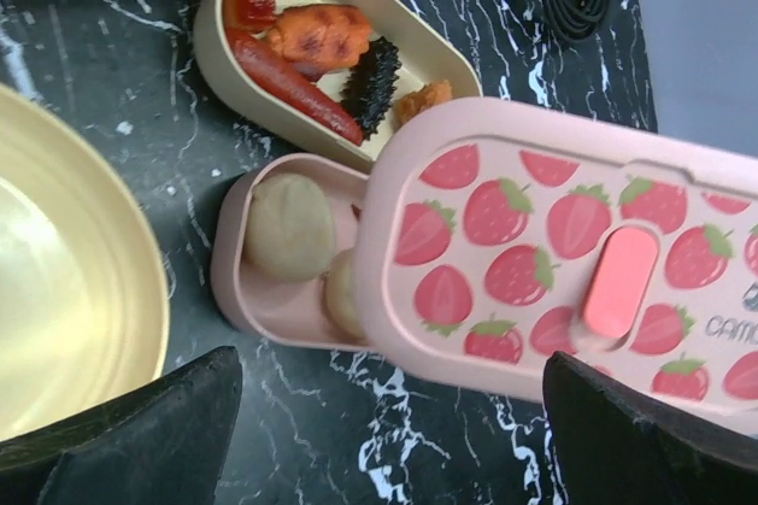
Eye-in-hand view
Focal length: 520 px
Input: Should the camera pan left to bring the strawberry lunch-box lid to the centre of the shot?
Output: no
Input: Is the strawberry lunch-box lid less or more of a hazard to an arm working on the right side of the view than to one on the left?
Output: more
